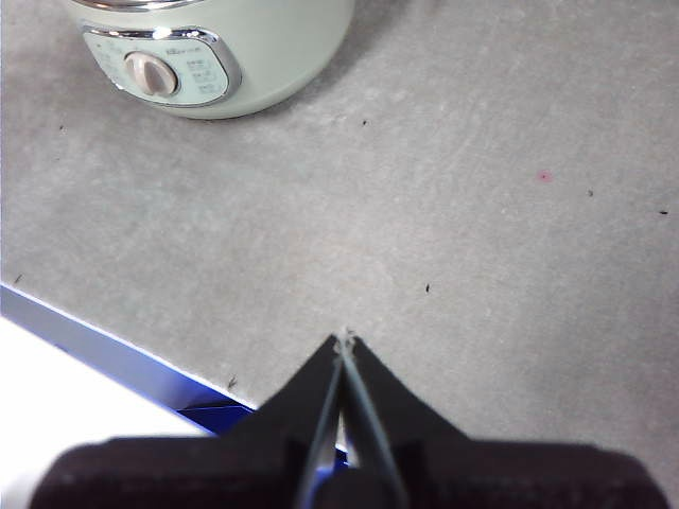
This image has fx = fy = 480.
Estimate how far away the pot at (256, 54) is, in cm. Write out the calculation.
Actual size ≈ 18.9 cm
Opposite edges: (94, 59), (330, 59)
Apparent size = 330 − 94 = 236 px
Depth = focal length × actual size / apparent size = 480 × 18.9 / 236 = 38.4 cm
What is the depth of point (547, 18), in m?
0.441
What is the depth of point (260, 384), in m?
0.348
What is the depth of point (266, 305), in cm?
37.1
